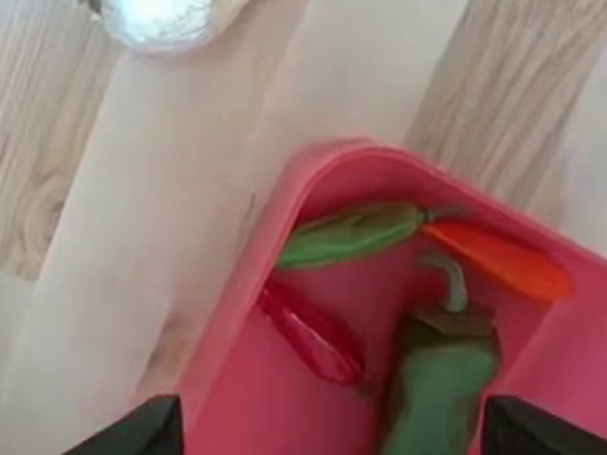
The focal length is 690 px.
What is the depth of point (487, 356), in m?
0.210
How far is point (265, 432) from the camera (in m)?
0.251
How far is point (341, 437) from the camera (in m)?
0.255
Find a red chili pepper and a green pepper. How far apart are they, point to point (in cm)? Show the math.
Red chili pepper: at (318, 335), depth ≈ 22.9 cm
Green pepper: at (445, 371), depth ≈ 21.0 cm
Difference in the image plane ≈ 3.9 cm
Depth difference = 22.9 − 21.0 = 1.9 cm
Straight-line distance = √(difference in the image plane² + depth difference²) = √(3.9² + 1.9²) = 4.3 cm
